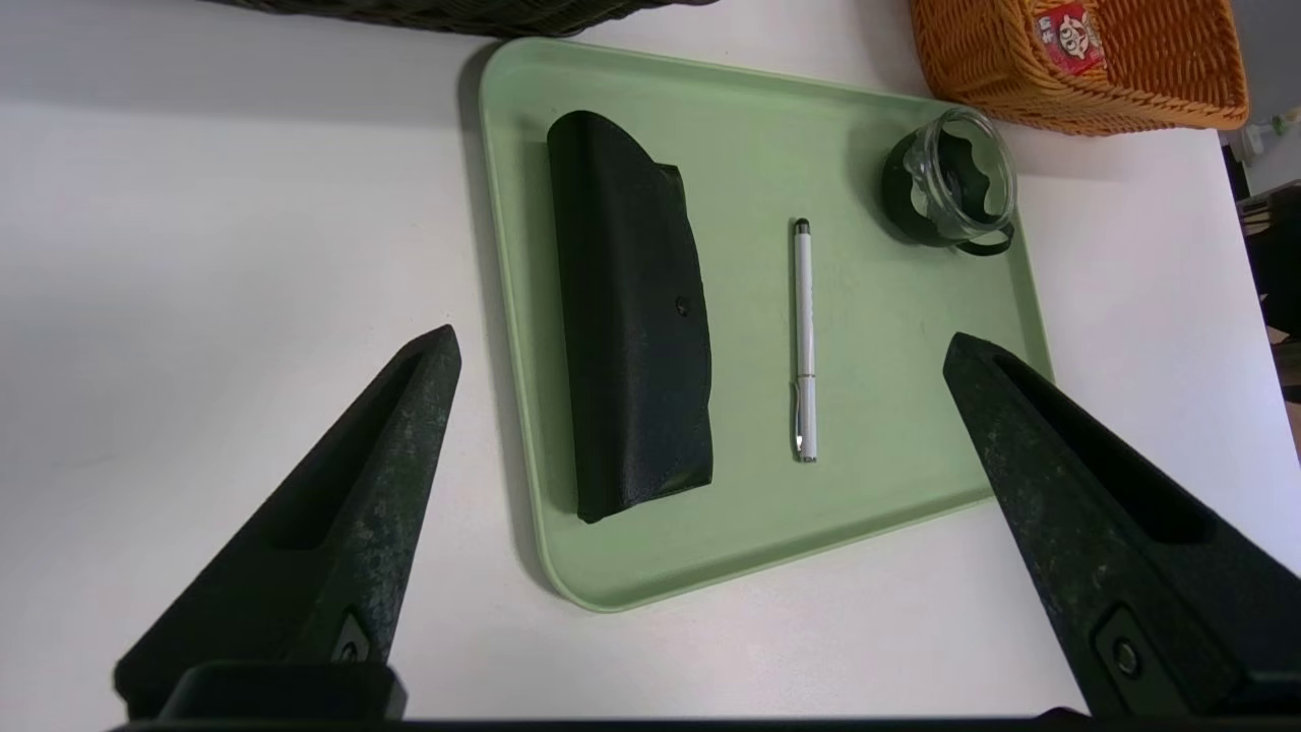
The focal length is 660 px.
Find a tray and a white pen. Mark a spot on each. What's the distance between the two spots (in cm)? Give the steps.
Tray: pixel (775, 140), depth ~ 38.4 cm
White pen: pixel (806, 382), depth ~ 35.6 cm
Gap in the image plane ~ 14.2 cm
Depth gap = 38.4 - 35.6 = 2.8 cm
Straight-line distance = sqrt(gap in the image plane**2 + depth gap**2) = sqrt(14.2**2 + 2.8**2) = 14.5 cm
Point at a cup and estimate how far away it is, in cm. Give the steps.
Location: (946, 174)
Edges: (948, 110), (948, 246)
Apparent size = 246 - 110 = 136 px
Real size ~ 8.0 cm
Distance = focal length * real size / apparent size = 660 * 8.0 / 136 = 38.8 cm
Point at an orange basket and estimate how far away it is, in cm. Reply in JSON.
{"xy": [1063, 103], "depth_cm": 41.4}
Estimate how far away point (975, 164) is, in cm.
40.2
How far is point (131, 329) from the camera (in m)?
0.230
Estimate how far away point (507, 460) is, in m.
0.284
